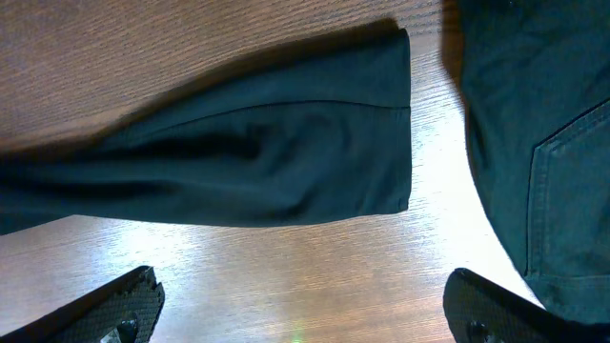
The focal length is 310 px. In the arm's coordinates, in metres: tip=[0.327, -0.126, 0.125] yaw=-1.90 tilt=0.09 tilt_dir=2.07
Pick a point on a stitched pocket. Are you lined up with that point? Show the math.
Stitched pocket: pixel (572, 210)
Going straight down, the gripper lands at: (315, 131)
Error right in the picture ≈ 0.178 m
Error up in the picture ≈ -0.047 m
Picture right, in the arm's axes = (cos(yaw), sin(yaw)) = (cos(-1.90), sin(-1.90)) = (-0.323, -0.946)
Picture up, in the arm's axes = (-sin(yaw), cos(yaw)) = (0.946, -0.323)
Move = error right · picture right + error up · picture up = 0.178 · (-0.323, -0.946) + (-0.047) · (0.946, -0.323) = (-0.102, -0.153) m
Goal = tip + move = (0.327, -0.126) + (-0.102, -0.153) = (0.225, -0.279) m
Length of the move = √((-0.102)² + (-0.153)²) = 0.184 m
Lined up (within 0.02 m)? 0.184 ≥ 0.02, so no
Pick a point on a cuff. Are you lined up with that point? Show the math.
Cuff: pixel (315, 163)
Going straight down, the gripper lands at: (315, 131)
Error right in the picture ≈ 0.000 m
Error up in the picture ≈ -0.023 m
Picture right, in the arm's axes = (cos(yaw), sin(yaw)) = (cos(-1.90), sin(-1.90)) = (-0.323, -0.946)
Picture up, in the arm's axes = (-sin(yaw), cos(yaw)) = (0.946, -0.323)
Move = error right · picture right + error up · picture up = 0.000 · (-0.323, -0.946) + (-0.023) · (0.946, -0.323) = (-0.022, 0.007) m
Goal = tip + move = (0.327, -0.126) + (-0.022, 0.007) = (0.305, -0.119) m
Length of the move = √((-0.022)² + 0.007²) = 0.023 m
Lined up (within 0.02 m)? 0.023 ≥ 0.02, so no
